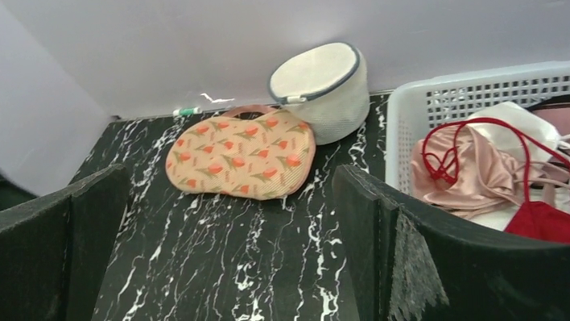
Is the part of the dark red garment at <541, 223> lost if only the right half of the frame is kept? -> no
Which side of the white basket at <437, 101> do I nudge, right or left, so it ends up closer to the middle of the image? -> right
